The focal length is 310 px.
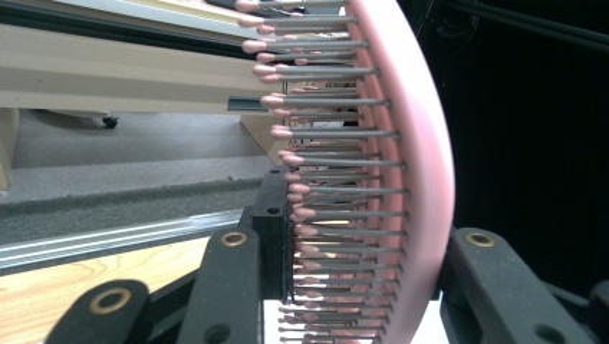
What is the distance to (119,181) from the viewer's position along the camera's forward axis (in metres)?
1.34

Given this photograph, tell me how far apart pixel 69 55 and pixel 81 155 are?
0.56 meters

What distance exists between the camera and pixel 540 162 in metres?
1.01

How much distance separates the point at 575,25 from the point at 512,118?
30.7 cm

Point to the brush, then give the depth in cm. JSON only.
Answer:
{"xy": [402, 178], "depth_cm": 6.9}

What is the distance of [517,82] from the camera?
106.0 centimetres

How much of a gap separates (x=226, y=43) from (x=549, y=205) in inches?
44.80

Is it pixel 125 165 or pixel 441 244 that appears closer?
pixel 441 244

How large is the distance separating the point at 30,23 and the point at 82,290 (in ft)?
2.58

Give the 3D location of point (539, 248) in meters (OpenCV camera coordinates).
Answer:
(0.769, 0.252, 1.014)

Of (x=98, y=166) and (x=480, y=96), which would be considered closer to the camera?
(x=480, y=96)

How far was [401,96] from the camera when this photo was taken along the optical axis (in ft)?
0.21

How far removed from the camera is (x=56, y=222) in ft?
3.56

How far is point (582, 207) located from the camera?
920 millimetres

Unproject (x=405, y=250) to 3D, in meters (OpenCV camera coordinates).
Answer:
(0.023, 0.018, 0.072)

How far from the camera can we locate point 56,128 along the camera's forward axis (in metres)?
1.51

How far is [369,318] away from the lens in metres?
0.08

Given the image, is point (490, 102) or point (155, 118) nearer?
point (490, 102)
